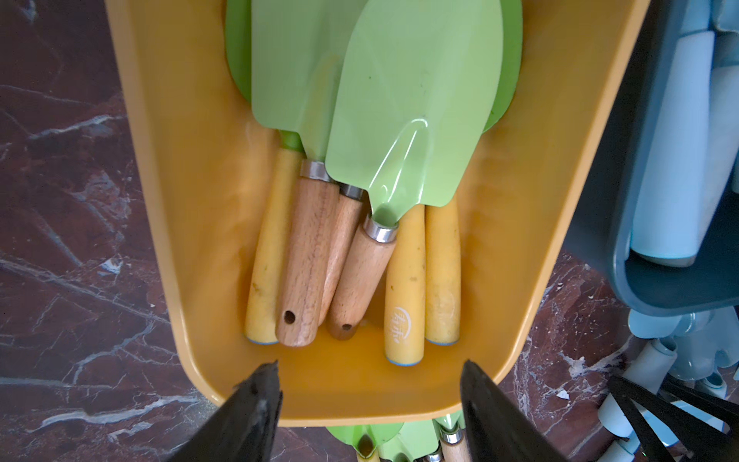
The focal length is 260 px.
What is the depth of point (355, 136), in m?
0.116
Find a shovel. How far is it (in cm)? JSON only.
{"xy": [424, 52], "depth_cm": 10.7}
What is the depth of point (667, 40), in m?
0.097
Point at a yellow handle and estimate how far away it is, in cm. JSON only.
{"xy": [404, 284], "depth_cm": 14.5}
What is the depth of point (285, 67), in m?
0.114
